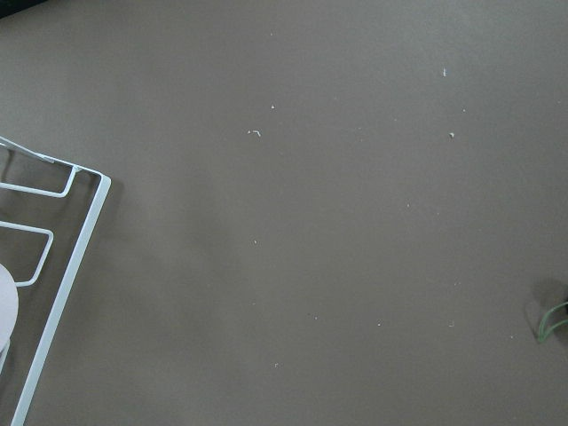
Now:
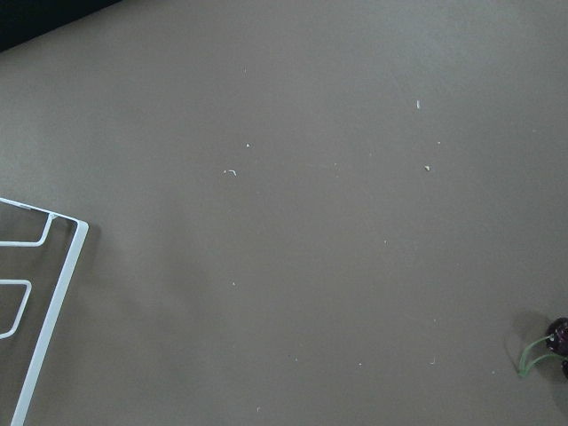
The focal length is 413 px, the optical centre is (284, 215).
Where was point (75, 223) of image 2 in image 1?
[99, 176]
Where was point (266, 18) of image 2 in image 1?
out of view
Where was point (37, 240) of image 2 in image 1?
[60, 191]
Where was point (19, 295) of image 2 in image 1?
[42, 245]
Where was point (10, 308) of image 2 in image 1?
[30, 259]
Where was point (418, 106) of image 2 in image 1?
[444, 74]
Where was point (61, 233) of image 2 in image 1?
[84, 187]
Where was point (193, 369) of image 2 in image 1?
[212, 324]
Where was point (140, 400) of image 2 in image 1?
[159, 353]
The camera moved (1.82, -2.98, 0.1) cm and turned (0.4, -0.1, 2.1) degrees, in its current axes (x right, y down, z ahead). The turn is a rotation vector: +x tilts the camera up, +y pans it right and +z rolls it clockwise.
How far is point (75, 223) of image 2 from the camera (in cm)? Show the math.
Match in image 1: (99, 176)
Lens distortion: small
Corrected for the turn = (99, 176) rotated by (-0.4, 0.1, -2.1) degrees = (99, 186)
Disparity in y = 186 − 223 = -37 px
Pixels from centre = 186 − 215 = -29 px
Depth = (focal length × move down − pixels from centre × move ahead) ÷ disparity = (413 × (-2.98) − (-29) × 0.1) ÷ (-37) = (-1230.74 − (-2.9)) ÷ (-37) = -1227.84 ÷ (-37) = 33.2 cm
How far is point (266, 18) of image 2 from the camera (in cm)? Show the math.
Match in image 1: out of view, so can't triangulate
Estimated depth ≈ 36.8 cm
